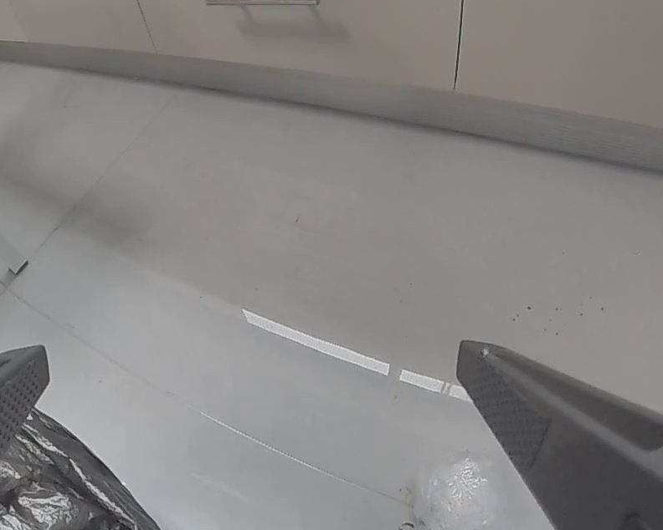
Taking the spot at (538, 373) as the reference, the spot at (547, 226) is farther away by 41.6cm.
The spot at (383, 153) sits 58.2cm from the camera.
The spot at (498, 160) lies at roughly 56.2cm from the camera.
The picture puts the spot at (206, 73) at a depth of 65.6cm.
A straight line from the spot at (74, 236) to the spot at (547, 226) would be 60.6cm long.
